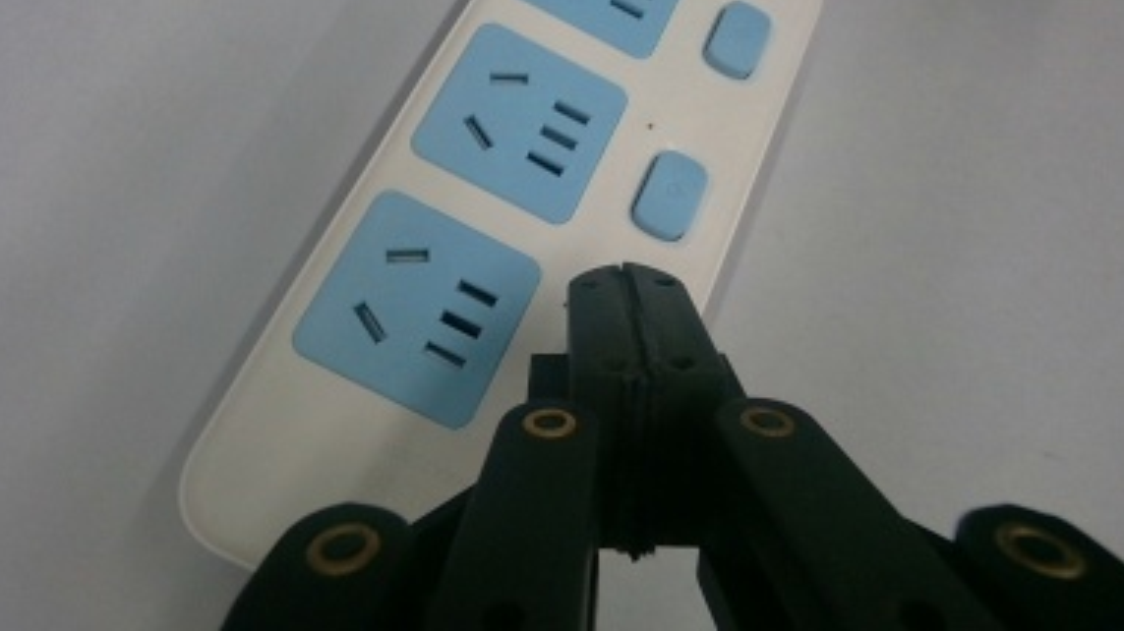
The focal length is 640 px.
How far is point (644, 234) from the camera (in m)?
0.128
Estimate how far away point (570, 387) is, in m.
0.078
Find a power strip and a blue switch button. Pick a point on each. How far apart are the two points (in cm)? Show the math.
Power strip: at (567, 163), depth ~ 12.9 cm
Blue switch button: at (671, 193), depth ~ 12.9 cm
Difference across the image ~ 2.2 cm
Depth difference = 12.9 - 12.9 = 0.0 cm
Straight-line distance = sqrt(difference across the image**2 + depth difference**2) = sqrt(2.2**2 + 0.0**2) = 2.2 cm
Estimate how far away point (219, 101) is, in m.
0.150
